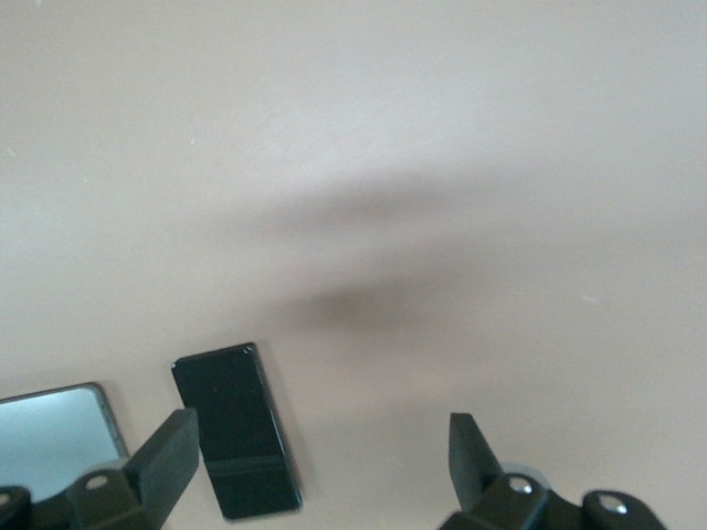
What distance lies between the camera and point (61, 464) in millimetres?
368

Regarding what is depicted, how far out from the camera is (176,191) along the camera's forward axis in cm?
32.9

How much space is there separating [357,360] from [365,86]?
21.5 centimetres

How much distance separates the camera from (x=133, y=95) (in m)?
0.314

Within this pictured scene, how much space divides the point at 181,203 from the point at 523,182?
0.861ft

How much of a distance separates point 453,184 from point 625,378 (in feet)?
0.727

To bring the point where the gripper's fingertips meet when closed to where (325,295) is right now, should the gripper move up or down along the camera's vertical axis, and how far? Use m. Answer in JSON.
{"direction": "up", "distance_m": 0.037}

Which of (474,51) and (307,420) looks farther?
(307,420)

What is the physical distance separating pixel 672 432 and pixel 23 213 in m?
0.568

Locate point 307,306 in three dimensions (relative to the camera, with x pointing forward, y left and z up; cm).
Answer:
(34.8, 3.9, -3.2)

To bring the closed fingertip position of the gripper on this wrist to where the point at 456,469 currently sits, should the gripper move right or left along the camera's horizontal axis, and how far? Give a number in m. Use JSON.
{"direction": "right", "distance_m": 0.043}

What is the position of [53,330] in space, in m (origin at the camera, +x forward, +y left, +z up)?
(0.355, 0.254, -0.054)

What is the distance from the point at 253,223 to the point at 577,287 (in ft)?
0.860

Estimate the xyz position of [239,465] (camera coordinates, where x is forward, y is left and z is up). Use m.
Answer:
(0.373, 0.103, -0.175)

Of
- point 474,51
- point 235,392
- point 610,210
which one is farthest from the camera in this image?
point 235,392

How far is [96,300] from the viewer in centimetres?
34.9

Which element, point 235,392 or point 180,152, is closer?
point 180,152

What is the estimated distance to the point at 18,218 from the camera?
0.335 metres

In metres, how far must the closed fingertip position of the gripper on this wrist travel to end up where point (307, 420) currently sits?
0.222

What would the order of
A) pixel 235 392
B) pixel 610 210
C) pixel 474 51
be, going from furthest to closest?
pixel 235 392
pixel 610 210
pixel 474 51

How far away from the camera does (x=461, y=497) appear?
13.0 centimetres

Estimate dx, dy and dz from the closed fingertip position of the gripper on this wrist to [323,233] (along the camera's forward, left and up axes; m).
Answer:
(0.170, 0.015, 0.086)

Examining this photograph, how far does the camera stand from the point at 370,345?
0.354 meters

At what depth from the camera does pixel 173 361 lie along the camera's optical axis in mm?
359

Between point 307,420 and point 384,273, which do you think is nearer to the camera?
point 384,273

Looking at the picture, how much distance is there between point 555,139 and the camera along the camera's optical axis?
0.315 metres

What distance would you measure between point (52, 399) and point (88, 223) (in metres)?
0.154
